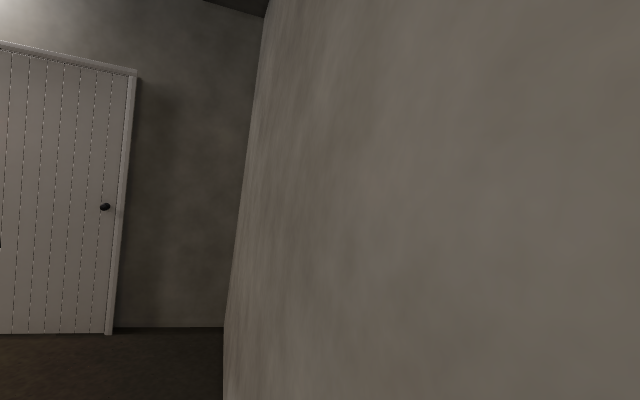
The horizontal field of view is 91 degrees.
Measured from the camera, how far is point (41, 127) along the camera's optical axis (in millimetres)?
2186

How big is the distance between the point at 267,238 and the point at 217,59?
2052 millimetres

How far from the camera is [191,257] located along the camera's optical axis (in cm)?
268.7

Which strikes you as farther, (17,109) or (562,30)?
(17,109)

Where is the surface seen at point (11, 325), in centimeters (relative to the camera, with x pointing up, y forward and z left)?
(-91.6, 229.0, 225.2)

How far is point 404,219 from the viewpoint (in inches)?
11.73

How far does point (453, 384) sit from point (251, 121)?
8.429ft

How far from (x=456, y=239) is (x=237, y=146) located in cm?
261.8

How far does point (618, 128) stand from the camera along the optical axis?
0.469ft

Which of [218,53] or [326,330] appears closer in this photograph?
[326,330]

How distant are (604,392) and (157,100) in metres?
2.843

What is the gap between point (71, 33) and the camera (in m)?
2.247

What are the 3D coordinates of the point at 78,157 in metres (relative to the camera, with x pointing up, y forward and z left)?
(0.308, 2.271, 1.748)

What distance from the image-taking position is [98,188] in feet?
7.653

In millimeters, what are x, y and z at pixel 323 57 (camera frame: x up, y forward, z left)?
(295, 650, -7)

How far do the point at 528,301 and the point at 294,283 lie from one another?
0.524 m

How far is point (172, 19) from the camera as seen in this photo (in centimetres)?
241.4

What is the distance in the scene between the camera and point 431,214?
0.261 meters

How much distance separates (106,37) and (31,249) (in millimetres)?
1635

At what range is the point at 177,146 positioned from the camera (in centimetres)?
254.2

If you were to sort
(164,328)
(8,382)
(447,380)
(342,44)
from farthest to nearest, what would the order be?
(164,328)
(8,382)
(342,44)
(447,380)

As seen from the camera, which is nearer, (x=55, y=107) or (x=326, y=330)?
(x=326, y=330)

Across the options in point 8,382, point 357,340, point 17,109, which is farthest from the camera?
point 17,109
